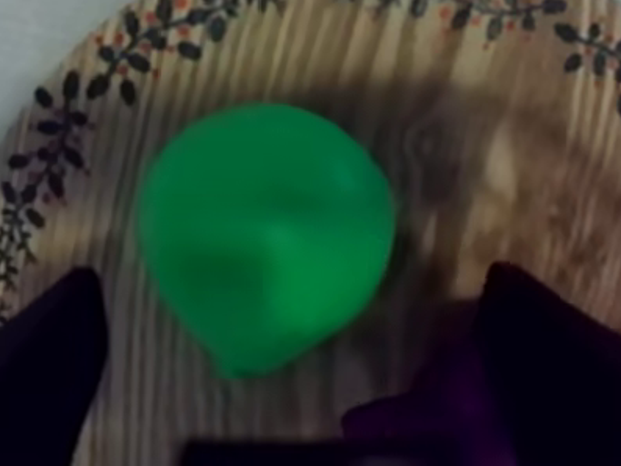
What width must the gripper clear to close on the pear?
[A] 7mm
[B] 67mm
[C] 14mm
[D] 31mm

B

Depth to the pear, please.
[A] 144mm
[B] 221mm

A

